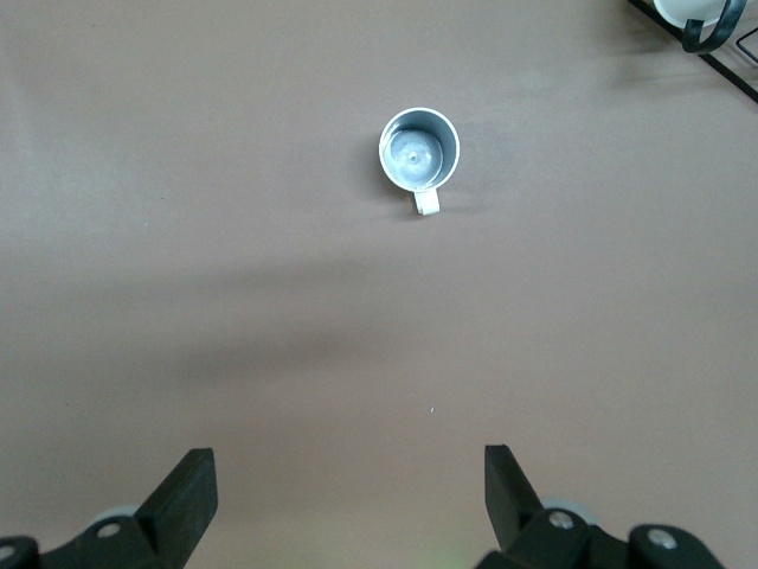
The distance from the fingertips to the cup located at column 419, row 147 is 44.0 centimeters.
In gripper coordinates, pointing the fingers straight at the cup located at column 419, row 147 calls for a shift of 5.9 centimeters right and 17.8 centimeters up.
